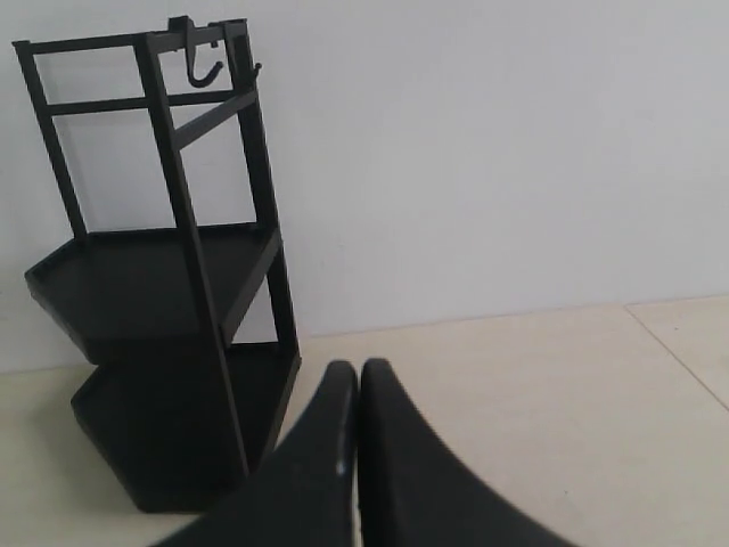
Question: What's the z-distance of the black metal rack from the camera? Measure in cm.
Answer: 41.9 centimeters

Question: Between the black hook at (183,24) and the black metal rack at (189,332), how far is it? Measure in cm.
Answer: 21.7 centimeters

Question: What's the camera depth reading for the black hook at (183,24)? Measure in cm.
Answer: 38.4 centimeters

